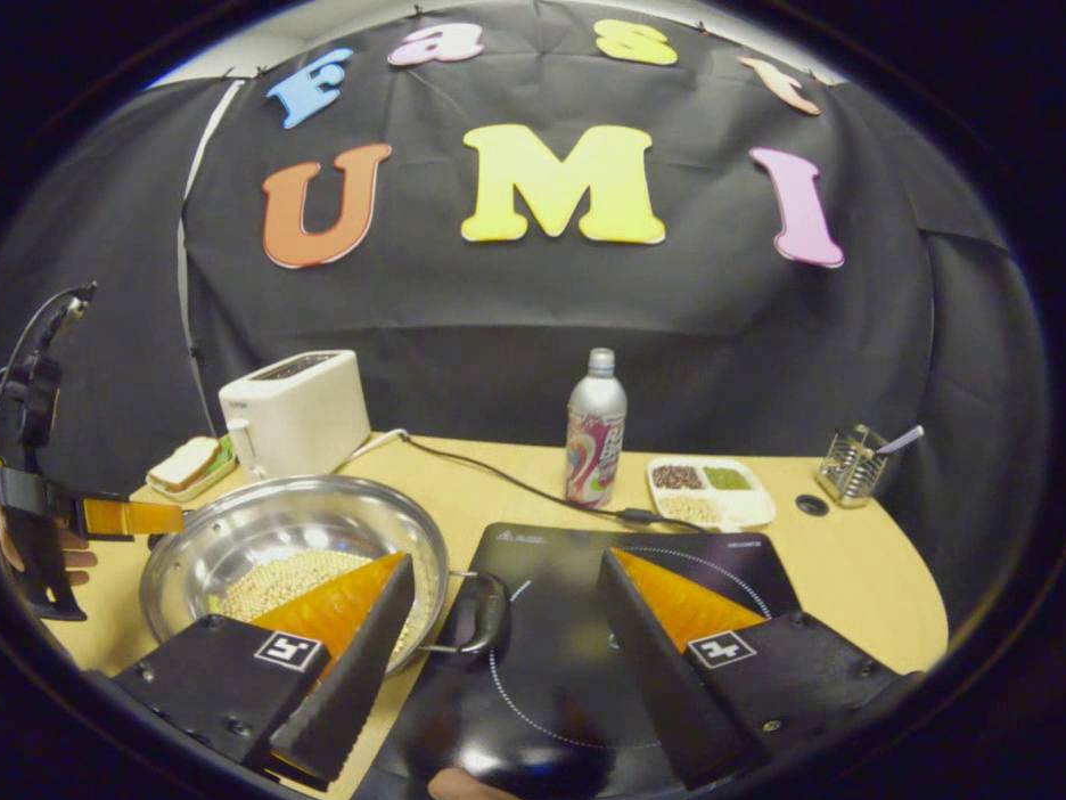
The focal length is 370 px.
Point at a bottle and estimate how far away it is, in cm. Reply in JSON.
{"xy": [595, 427], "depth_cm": 38.4}
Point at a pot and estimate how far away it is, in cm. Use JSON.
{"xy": [283, 492], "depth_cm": 31.7}
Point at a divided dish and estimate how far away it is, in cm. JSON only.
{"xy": [708, 490], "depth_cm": 41.3}
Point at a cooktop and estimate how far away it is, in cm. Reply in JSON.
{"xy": [566, 672], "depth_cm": 17.2}
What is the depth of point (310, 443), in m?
0.435
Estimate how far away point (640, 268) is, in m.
0.557
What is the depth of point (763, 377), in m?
0.565
